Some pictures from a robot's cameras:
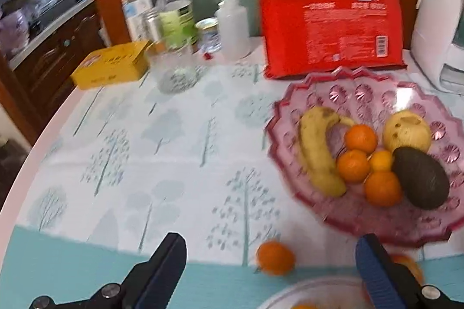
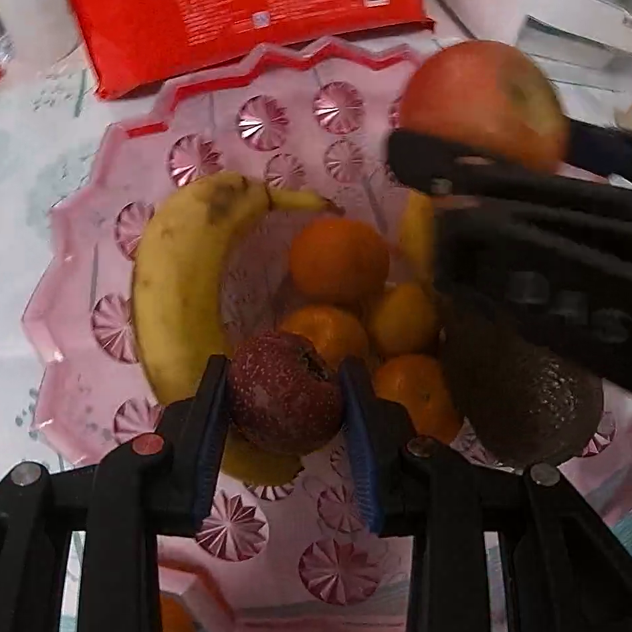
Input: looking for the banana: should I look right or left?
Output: left
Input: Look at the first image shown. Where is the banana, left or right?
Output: right
